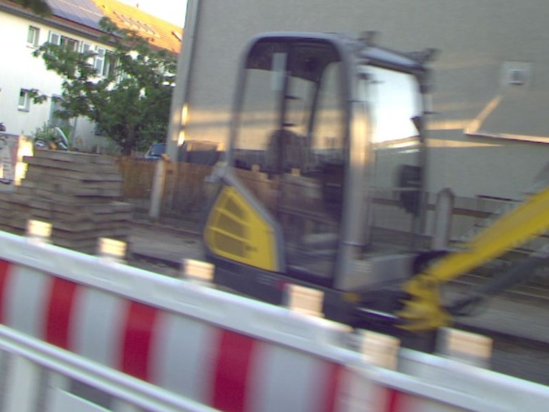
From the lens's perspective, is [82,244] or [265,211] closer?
[265,211]

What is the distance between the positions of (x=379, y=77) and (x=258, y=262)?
1478 mm

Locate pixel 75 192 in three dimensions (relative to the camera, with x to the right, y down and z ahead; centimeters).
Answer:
(-204, -14, 689)

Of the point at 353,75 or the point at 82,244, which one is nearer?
the point at 353,75

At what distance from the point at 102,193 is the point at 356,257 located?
3621mm

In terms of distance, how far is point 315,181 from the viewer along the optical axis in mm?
4697

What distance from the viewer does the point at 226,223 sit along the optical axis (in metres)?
5.09

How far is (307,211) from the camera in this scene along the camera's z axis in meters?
4.69

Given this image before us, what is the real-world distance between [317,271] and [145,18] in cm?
3789

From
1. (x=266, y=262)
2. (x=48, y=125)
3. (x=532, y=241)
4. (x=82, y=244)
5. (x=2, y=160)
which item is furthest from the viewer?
(x=48, y=125)

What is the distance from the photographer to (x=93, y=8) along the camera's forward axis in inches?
1316

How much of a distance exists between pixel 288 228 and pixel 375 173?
853 mm

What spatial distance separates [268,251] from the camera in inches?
188

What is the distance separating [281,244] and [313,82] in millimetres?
1493

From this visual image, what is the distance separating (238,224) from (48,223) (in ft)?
9.06

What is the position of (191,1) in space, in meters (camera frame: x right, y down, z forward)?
(-1.66, -3.93, 13.29)

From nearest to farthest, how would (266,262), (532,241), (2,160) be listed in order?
(532,241) < (266,262) < (2,160)

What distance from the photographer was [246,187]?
492cm

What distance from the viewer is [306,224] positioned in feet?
15.8

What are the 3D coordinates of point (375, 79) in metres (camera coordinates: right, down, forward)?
(0.65, -0.80, 4.46)

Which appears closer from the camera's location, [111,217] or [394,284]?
[394,284]

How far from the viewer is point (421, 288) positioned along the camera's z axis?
4.43 m

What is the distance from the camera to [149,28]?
3848 cm
